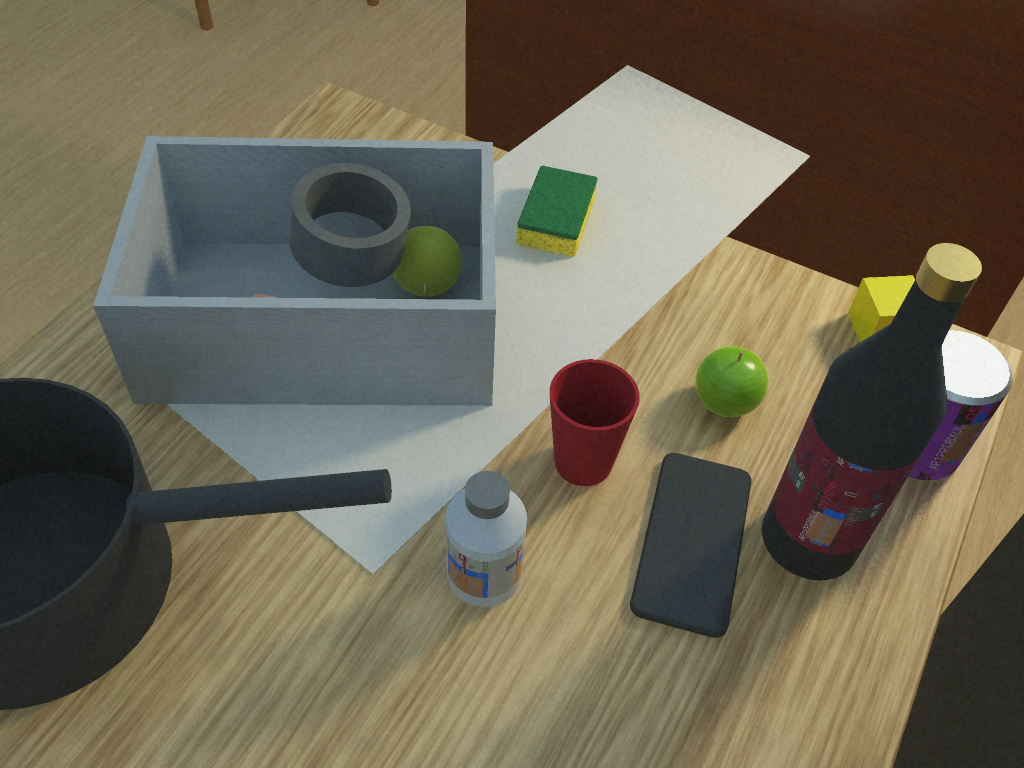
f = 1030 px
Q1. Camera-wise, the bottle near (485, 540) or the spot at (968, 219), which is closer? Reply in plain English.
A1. The bottle near (485, 540), I think.

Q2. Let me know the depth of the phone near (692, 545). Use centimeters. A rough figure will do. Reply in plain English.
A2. It's about 79 centimeters away.

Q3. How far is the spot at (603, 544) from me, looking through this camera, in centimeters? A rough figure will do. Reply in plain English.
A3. I'd say 79 centimeters.

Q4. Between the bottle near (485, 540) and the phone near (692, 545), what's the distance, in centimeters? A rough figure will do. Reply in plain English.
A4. I'd say 18 centimeters.

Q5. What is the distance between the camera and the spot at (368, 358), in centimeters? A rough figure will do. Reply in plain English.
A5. 82 centimeters or so.

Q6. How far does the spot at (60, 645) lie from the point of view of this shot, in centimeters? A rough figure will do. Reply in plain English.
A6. Estimated at 66 centimeters.

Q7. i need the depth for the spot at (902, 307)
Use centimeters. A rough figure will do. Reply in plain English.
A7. The camera is 60 centimeters from the spot at (902, 307).

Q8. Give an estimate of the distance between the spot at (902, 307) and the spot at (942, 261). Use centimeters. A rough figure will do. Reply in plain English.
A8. Just about 4 centimeters.

